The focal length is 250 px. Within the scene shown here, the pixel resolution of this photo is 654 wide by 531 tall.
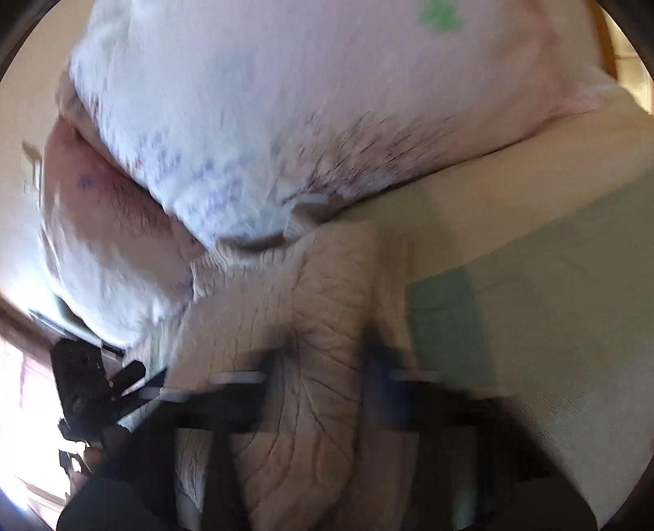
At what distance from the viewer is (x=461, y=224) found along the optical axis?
145mm

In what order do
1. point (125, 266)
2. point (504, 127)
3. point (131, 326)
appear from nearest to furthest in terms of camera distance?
point (504, 127), point (125, 266), point (131, 326)

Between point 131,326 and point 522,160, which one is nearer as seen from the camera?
point 522,160

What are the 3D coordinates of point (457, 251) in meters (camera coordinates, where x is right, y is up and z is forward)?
(0.080, 0.011, 0.143)

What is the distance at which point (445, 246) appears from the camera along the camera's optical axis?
148mm

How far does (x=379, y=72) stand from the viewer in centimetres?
9.0

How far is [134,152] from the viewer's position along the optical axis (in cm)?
14.7

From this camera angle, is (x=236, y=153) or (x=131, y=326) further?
(x=131, y=326)

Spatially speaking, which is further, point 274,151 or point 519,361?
point 274,151

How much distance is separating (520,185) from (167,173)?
259 millimetres

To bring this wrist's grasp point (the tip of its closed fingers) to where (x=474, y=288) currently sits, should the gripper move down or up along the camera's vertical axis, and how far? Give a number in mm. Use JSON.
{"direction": "up", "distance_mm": 25}

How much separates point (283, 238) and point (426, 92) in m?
0.165

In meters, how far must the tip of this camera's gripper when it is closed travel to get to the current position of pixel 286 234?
0.114

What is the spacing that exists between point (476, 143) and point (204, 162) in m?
0.181

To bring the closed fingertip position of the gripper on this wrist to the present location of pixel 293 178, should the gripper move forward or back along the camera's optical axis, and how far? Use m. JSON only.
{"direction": "forward", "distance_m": 0.030}

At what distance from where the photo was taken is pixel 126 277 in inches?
9.96

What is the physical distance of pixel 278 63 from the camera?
8.9 centimetres

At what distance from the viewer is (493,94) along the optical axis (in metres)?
0.089

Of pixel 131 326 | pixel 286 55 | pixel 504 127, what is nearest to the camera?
pixel 286 55

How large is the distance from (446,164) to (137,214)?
0.320 m

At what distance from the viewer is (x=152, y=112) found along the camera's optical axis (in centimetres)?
11.4

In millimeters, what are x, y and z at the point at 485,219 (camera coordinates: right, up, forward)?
(99, 31, 135)

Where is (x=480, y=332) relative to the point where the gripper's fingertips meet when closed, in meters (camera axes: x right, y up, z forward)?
(0.081, 0.002, -0.014)

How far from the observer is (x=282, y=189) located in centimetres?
16.9

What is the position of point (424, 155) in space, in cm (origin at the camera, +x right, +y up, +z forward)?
(6.0, 7.0, 13.7)

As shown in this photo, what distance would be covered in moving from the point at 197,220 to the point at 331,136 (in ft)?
0.510

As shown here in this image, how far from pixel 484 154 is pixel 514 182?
3.0 centimetres
